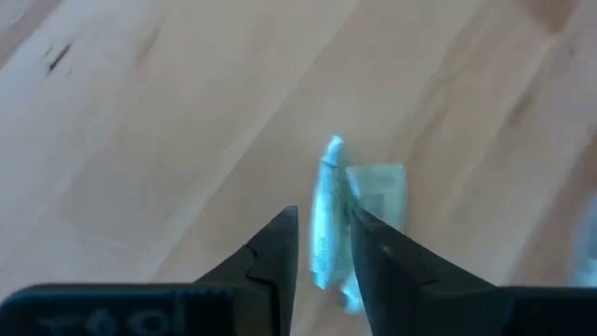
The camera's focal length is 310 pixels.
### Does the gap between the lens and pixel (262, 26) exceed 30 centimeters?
No.

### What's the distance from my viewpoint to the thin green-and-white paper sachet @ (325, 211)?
11.9 centimeters.

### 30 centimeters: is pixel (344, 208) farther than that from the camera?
No.

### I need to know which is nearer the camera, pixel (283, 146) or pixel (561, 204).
Pixel (283, 146).

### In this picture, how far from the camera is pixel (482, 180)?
14.2 centimeters.

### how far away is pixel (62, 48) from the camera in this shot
11.4 centimeters.

